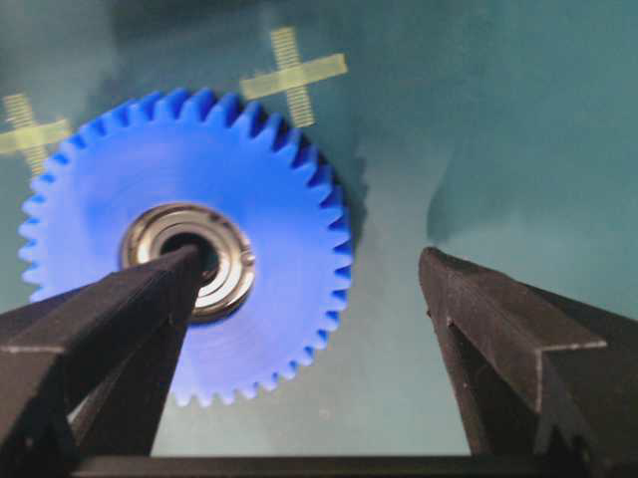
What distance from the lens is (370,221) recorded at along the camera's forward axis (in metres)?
0.18

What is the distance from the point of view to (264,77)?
0.16m

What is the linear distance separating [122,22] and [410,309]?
0.356 feet

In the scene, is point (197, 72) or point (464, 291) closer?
point (464, 291)

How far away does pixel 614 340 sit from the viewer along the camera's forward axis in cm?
9.3

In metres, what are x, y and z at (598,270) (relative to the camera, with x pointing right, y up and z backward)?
(0.079, -0.006, -0.181)

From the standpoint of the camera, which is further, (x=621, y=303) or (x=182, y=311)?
(x=621, y=303)

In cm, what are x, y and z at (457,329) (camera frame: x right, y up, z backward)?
(2.9, -1.6, -13.2)

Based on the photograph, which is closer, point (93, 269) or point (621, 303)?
point (93, 269)

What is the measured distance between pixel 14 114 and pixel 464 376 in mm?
130

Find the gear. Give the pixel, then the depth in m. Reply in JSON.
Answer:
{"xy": [269, 190], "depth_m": 0.155}

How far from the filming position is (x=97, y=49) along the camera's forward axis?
6.37 inches

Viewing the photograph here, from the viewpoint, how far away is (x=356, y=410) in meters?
0.20

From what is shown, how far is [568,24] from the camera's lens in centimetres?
15.7

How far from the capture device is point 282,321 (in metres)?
0.17

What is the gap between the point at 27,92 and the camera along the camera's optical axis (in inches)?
6.54

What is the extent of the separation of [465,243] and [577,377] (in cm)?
9.9
